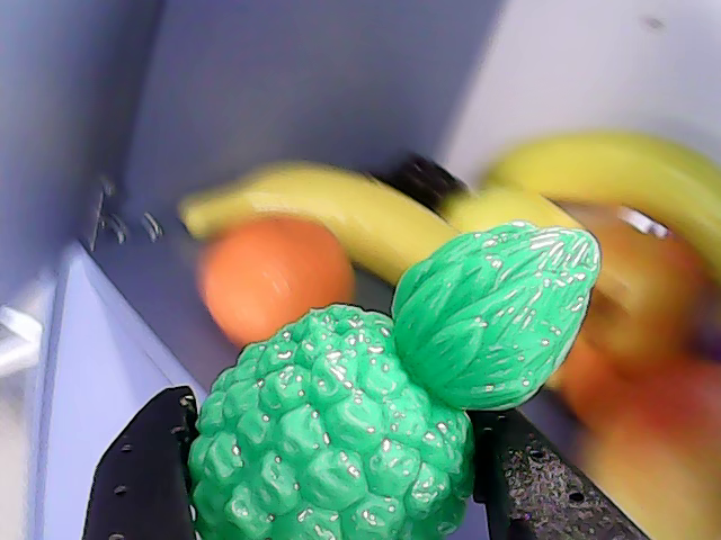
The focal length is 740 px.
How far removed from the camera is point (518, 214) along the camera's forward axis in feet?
1.21
